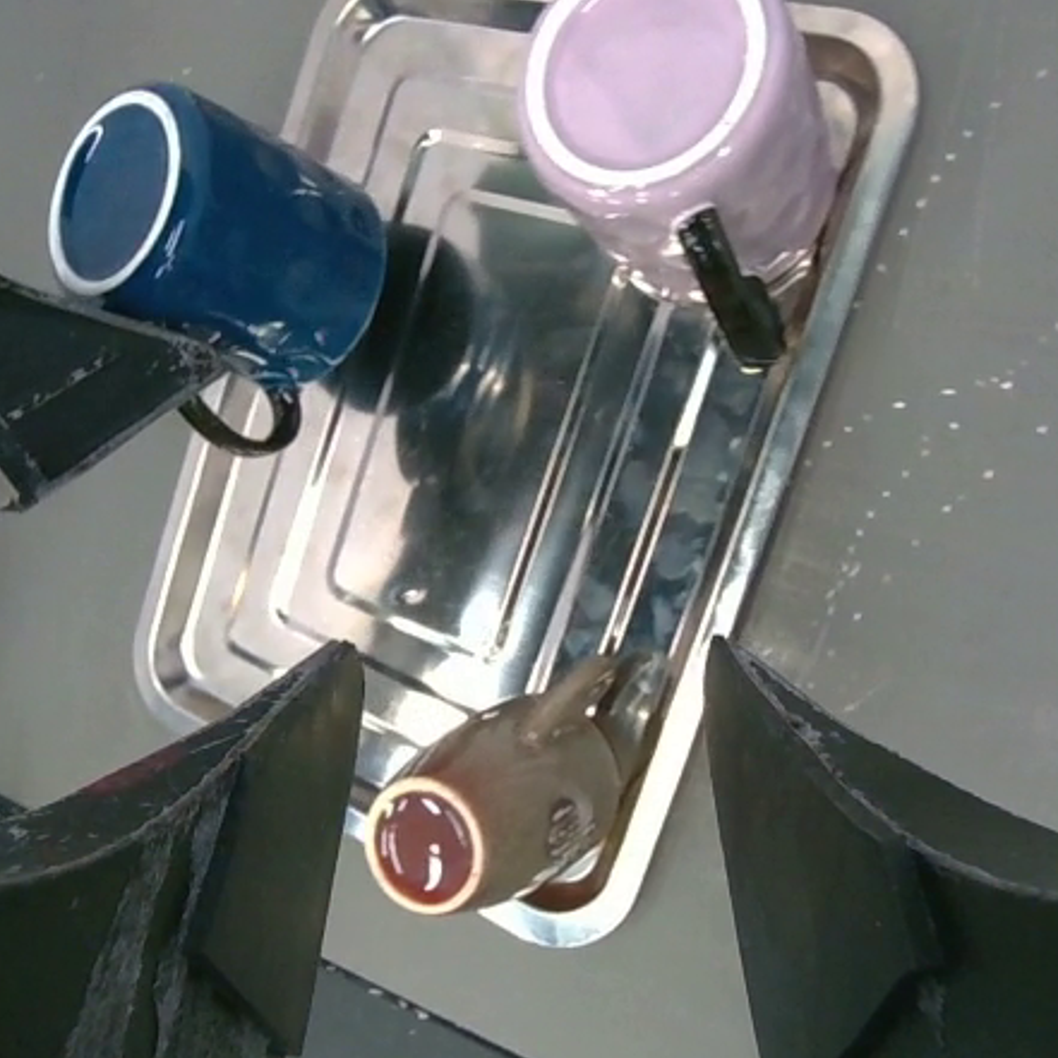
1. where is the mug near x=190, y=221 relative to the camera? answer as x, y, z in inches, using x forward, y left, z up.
[11.5, 4.5, 3.9]
